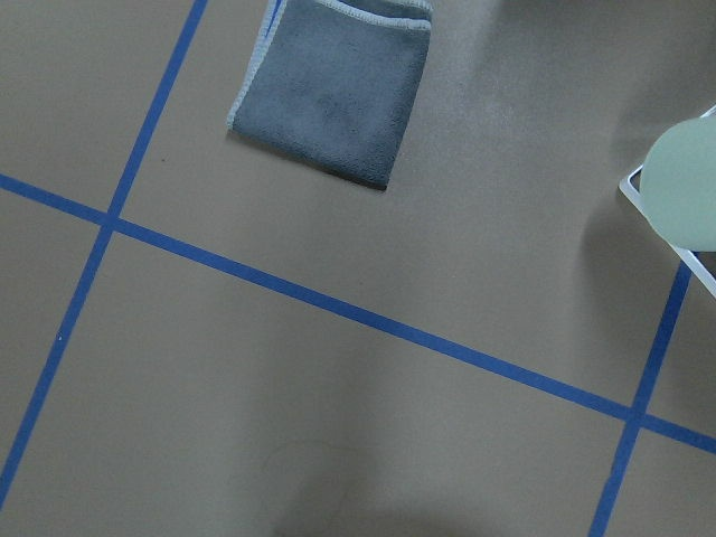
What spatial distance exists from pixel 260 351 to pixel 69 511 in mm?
177

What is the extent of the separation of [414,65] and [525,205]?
0.12 metres

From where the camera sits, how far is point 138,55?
15.44 inches

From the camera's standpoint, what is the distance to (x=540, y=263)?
36.2 cm

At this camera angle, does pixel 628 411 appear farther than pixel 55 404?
No

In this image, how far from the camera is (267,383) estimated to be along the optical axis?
366 millimetres

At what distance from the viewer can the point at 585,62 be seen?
0.37 m

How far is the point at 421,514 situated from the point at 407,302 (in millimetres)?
144

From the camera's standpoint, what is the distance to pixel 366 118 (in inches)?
14.39

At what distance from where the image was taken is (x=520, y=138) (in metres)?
0.37

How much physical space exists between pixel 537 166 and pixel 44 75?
37.7 centimetres

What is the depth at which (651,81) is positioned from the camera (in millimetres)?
368

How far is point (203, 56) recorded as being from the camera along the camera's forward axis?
0.39 meters

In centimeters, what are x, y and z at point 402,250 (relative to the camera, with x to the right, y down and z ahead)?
(3.0, -1.2, 36.8)

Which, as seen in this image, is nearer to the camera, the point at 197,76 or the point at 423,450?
the point at 423,450

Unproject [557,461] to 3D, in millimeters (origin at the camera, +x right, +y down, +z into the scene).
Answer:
(134, 132, 350)

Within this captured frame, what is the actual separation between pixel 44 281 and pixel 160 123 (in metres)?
0.14

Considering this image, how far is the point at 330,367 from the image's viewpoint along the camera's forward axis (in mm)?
365

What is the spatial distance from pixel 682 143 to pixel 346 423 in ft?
0.88

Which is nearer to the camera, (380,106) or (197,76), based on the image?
(380,106)

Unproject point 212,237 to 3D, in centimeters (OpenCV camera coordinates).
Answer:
(-10.7, -2.1, 37.7)
